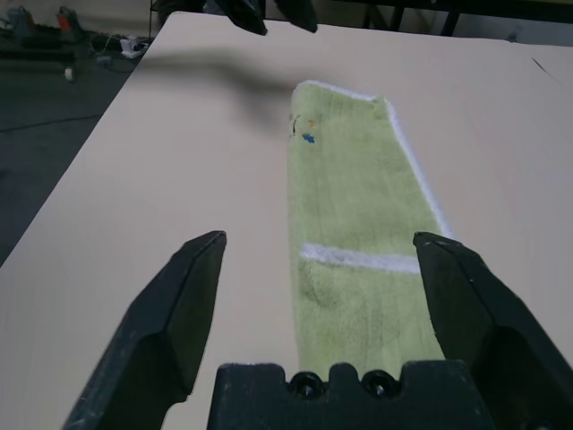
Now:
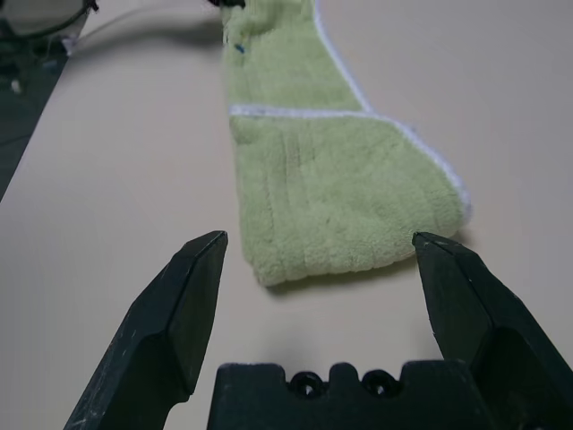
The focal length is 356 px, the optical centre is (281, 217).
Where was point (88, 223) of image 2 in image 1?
[78, 369]
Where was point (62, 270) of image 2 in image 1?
out of view
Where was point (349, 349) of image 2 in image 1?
out of view
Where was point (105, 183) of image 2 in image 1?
[112, 305]
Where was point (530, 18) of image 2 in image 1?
out of view
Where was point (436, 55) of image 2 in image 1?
[512, 189]
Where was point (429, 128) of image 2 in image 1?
hidden
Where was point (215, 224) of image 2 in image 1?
hidden
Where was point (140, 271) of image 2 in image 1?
out of view
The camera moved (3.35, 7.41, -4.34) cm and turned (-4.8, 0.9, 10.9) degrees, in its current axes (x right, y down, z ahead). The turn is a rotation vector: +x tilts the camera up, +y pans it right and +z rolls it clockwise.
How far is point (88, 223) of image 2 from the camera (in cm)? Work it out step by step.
Match in image 1: (78, 369)
Lens distortion: small
Without the rotation = (78, 369) rotated by (4.8, -0.9, -10.9) degrees = (107, 371)
Parallax in y = 371 − 223 = 148 px
Pixels from centre = 371 − 217 = 154 px
Depth = (focal length × move down − pixels from centre × move ahead) ÷ parallax = (356 × 7.41 − 154 × (-4.34)) ÷ 148 = (2637.96 − (-668.36)) ÷ 148 = 3306.32 ÷ 148 = 22.3 cm
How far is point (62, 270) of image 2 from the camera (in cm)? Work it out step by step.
Match in image 1: out of view, so can't triangulate
Estimated depth ≈ 20.0 cm
